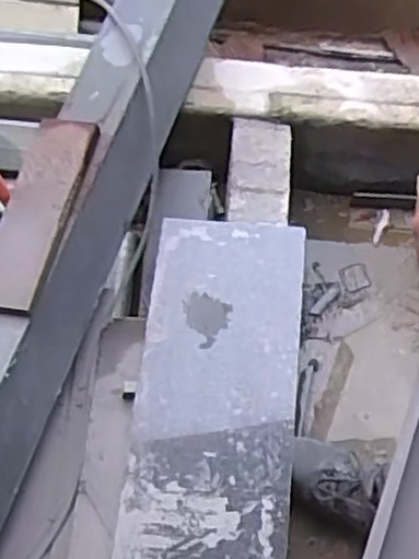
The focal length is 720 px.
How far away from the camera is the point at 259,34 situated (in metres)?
1.61

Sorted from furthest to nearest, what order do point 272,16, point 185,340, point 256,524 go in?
1. point 272,16
2. point 185,340
3. point 256,524

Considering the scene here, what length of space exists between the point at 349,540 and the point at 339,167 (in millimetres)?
710

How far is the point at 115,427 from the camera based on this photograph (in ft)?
3.46

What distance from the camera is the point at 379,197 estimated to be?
1478 millimetres

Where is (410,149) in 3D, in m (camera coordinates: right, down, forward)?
(0.385, -0.245, 1.396)

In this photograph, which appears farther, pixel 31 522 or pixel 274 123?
pixel 274 123

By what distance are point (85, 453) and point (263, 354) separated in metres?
0.30

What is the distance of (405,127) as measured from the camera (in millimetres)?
1352

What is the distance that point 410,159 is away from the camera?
1.41 m

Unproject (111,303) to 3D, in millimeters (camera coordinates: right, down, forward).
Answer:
(-159, 41, 1171)

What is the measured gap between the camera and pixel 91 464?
103.4 centimetres

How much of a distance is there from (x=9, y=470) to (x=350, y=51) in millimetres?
1187

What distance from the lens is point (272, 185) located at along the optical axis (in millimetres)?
1279

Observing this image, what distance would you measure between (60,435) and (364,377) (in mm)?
595

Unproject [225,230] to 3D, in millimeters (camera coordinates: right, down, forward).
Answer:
(27, -77, 1169)

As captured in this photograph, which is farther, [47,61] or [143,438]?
[47,61]

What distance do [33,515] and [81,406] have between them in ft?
0.59

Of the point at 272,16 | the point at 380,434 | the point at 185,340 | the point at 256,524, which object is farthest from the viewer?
the point at 272,16

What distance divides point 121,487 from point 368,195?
0.80m

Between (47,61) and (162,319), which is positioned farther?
(47,61)

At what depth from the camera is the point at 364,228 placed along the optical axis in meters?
1.48

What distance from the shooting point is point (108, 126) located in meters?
1.09
